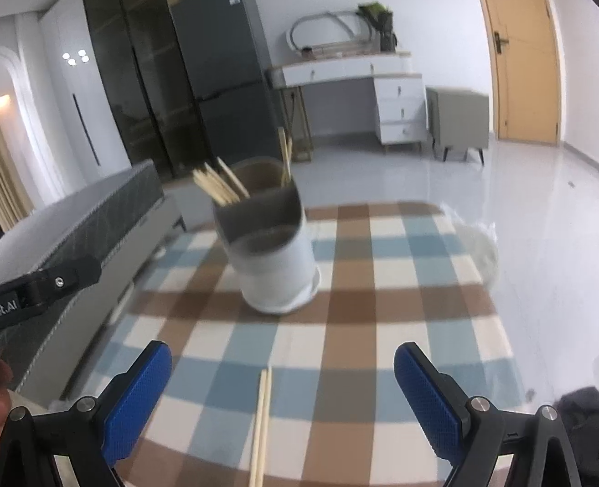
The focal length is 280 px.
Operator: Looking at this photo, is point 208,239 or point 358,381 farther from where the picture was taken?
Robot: point 208,239
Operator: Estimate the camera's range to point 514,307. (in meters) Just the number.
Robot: 0.661
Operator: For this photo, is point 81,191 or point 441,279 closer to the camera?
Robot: point 441,279
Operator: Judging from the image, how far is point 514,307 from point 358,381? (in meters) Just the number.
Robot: 0.718
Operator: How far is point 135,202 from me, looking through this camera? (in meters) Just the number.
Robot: 1.008
